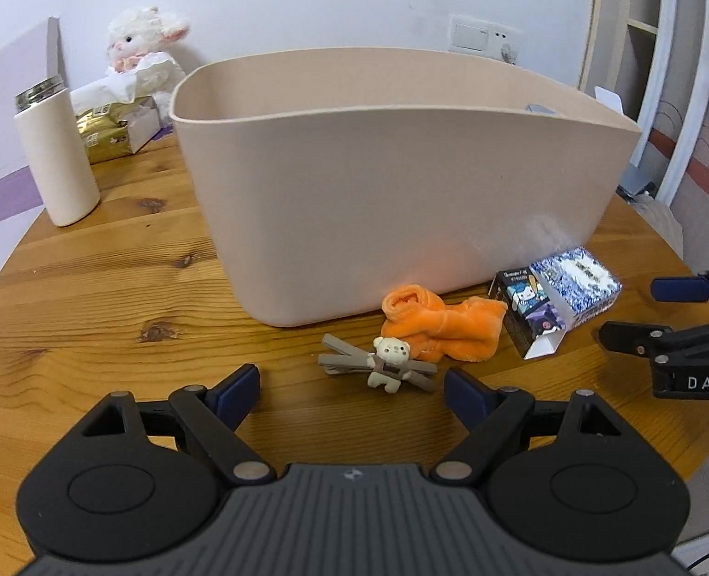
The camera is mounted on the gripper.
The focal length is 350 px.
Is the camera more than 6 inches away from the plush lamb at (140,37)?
Yes.
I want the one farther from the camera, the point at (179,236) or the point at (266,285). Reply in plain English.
That's the point at (179,236).
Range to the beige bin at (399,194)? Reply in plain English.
Depth: 5.0 inches.
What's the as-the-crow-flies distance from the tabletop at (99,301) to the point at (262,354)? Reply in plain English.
It comes to 5.3 inches.
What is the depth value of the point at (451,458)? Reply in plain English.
2.5 inches or so.
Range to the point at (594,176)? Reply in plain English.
Approximately 6.4 inches.
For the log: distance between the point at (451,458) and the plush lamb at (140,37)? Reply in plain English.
Roughly 24.6 inches in a straight line.
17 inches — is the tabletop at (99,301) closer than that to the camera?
Yes.
